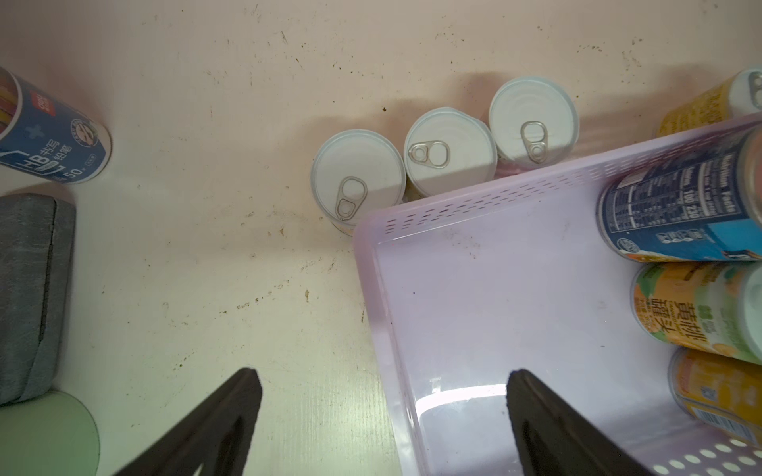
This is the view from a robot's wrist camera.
[request] 6 centimetres forward along the gripper axis — would that still leave it short of the blue can at (681, 210)?
[reply] Yes
[request] Need the left-right offset of the blue can at (681, 210) wrt the fingertips.
[reply] Right 22.0 centimetres
[request] Is the tool tip left of the pale-lidded can at (697, 303)?
[reply] Yes
[request] In the approach direction, what's the distance between the fingertips and the pale-lidded can at (697, 303)?
[reply] 10.1 centimetres
